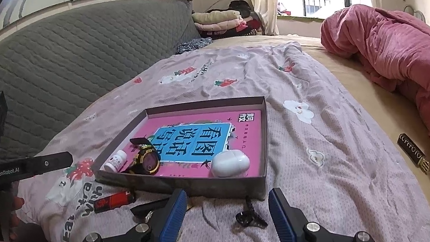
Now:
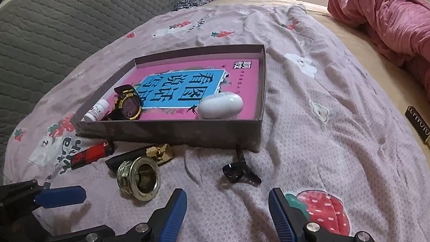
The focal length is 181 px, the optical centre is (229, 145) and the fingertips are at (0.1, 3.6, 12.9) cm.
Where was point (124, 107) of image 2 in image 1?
[145, 162]
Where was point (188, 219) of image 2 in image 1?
out of view
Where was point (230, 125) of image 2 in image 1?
[240, 180]
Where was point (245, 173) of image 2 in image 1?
[254, 218]
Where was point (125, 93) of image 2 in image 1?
[145, 148]
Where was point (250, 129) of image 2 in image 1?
[256, 184]
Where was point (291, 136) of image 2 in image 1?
[291, 185]
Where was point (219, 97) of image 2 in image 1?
[229, 158]
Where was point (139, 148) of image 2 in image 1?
[161, 199]
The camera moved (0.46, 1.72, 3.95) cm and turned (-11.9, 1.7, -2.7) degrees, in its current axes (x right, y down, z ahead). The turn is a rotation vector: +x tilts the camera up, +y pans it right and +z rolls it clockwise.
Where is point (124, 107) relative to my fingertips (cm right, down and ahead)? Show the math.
Same point in image 1: (145, 162)
Lens distortion: too large to triangulate
Estimated depth ≈ 20.5 cm
Right of the camera ≈ -13.7 cm
Down from the camera ≈ -5.0 cm
From the fingertips = (right, down, depth) - fingertips = (-13.7, -5.0, 20.5) - (0.1, 3.6, 12.9) = (-13.8, -8.6, 7.6) cm
Would the fingertips close on that exact spot? no
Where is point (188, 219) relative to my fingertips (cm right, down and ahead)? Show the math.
Same point in image 1: out of view, so can't triangulate
Estimated depth ≈ 14.6 cm
Right of the camera ≈ -3.6 cm
Down from the camera ≈ 6.4 cm
From the fingertips = (right, down, depth) - fingertips = (-3.6, 6.4, 14.6) - (0.1, 3.6, 12.9) = (-3.7, 2.8, 1.7) cm
Would the fingertips close on that exact spot? no
